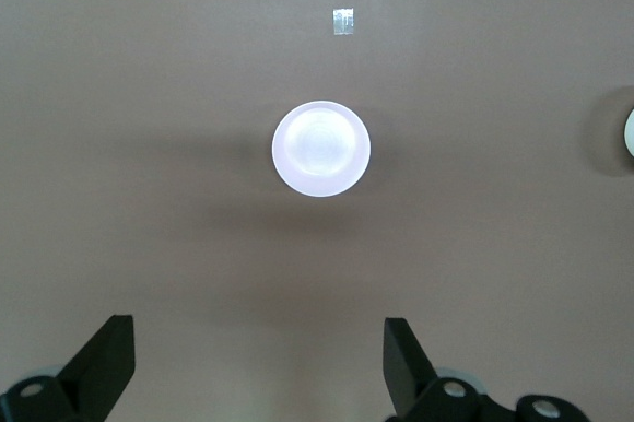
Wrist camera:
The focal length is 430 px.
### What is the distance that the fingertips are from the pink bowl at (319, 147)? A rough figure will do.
approximately 405 mm

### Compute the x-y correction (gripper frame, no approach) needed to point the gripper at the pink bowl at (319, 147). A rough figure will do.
right: 52 mm, up: 52 mm

